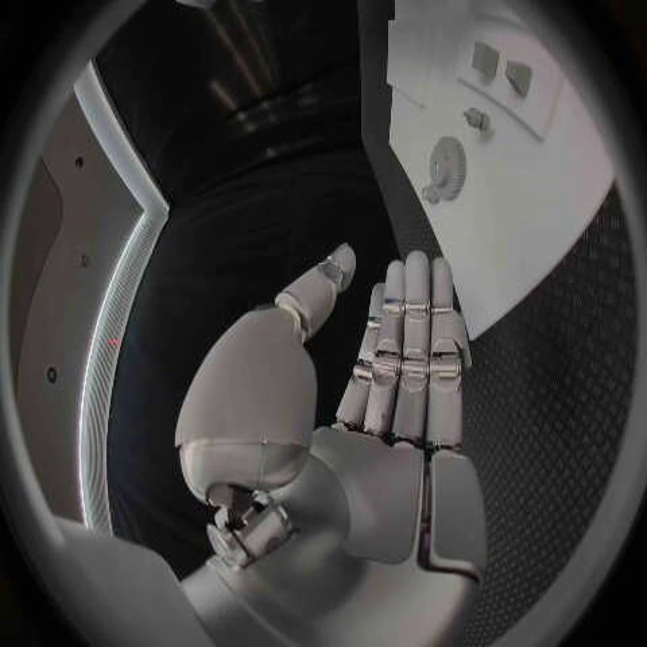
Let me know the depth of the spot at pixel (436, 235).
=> 22.9 cm
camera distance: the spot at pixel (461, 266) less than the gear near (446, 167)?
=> no
